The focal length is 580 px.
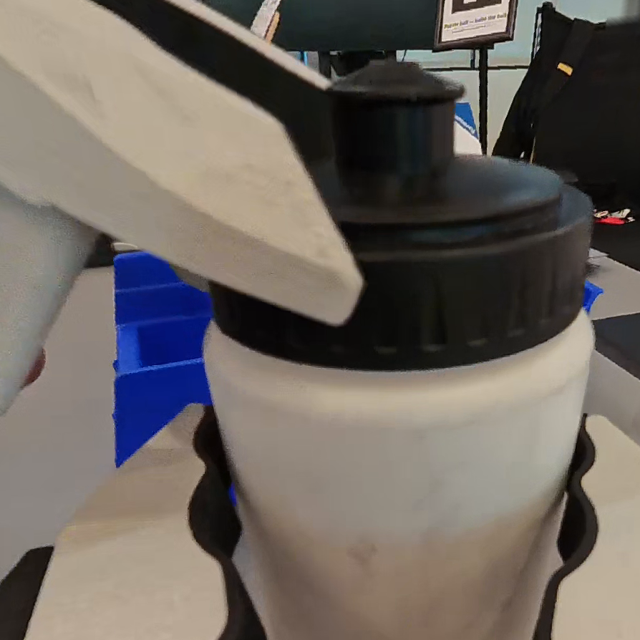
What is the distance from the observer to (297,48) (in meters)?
3.75

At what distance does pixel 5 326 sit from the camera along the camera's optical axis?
8.5cm

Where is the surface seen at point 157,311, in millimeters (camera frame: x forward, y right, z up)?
(492, -123, -3)

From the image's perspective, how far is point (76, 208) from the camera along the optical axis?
0.07 meters

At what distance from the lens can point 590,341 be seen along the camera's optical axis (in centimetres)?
9.4

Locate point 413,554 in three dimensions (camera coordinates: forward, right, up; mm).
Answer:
(90, 16, -40)

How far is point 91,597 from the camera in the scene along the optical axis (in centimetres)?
7.6

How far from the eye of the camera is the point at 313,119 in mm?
136

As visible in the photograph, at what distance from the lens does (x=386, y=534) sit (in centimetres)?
9.0

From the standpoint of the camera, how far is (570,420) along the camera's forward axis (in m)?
0.09

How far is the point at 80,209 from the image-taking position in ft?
0.23
